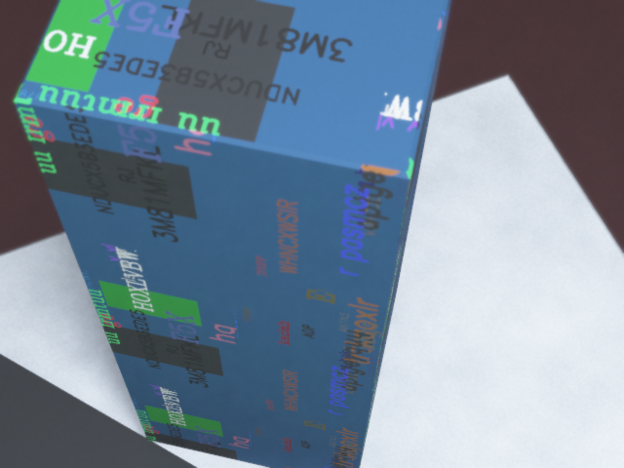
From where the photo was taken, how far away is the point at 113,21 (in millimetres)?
202

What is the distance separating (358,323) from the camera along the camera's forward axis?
0.244 metres

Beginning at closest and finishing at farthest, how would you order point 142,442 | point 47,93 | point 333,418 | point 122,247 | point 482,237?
point 47,93 → point 122,247 → point 333,418 → point 142,442 → point 482,237

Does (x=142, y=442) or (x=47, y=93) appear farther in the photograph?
(x=142, y=442)

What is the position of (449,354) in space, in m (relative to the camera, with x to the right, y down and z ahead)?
(0.050, 0.044, 0.386)

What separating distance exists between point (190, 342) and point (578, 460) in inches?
6.33

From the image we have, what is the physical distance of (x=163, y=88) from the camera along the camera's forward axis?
7.66 inches

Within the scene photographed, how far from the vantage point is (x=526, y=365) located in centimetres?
38.5

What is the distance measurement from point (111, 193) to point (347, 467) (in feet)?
0.524

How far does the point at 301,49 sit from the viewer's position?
19.9 cm

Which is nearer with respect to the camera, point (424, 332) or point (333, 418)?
point (333, 418)

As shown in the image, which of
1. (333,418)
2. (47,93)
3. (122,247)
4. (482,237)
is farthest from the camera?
(482,237)

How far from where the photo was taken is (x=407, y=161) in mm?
188

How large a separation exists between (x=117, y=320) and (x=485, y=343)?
0.161 meters

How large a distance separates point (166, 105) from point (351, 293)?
64 mm

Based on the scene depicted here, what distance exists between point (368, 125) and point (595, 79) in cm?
129.7

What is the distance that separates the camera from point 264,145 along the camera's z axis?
18.9 cm

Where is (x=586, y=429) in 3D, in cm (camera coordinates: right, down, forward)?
(9.6, 6.9, 37.3)

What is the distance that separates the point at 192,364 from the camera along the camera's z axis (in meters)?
0.292

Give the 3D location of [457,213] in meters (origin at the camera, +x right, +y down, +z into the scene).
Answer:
(0.057, -0.008, 0.415)

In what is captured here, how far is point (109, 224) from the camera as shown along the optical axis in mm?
229

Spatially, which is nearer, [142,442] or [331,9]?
[331,9]

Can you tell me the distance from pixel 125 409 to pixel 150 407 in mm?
45
